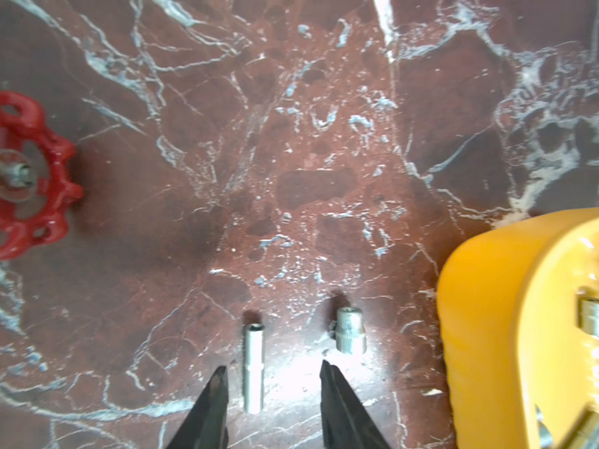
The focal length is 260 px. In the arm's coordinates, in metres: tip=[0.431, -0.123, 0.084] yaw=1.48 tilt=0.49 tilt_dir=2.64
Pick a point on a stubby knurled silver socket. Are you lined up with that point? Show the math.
Stubby knurled silver socket: at (349, 322)
Spot straight below the gripper: (254, 315)
Gap right in the picture ~ 0.058 m
Gap up in the picture ~ -0.004 m
Picture right, in the arm's axes = (cos(yaw), sin(yaw)) = (cos(1.48), sin(1.48)) = (0.091, 0.996)
Picture up, in the arm's axes = (-sin(yaw), cos(yaw)) = (-0.996, 0.091)
Move = gap right * picture right + gap up * picture up = 0.058 * (0.091, 0.996) + (-0.004) * (-0.996, 0.091) = (0.009, 0.057) m
Goal = tip + move = (0.431, -0.123) + (0.009, 0.057) = (0.440, -0.066) m
Distance to move = sqrt(0.009**2 + 0.057**2) = 0.058 m
Lined up (within 0.02 m)? 0.058 >= 0.02, so no
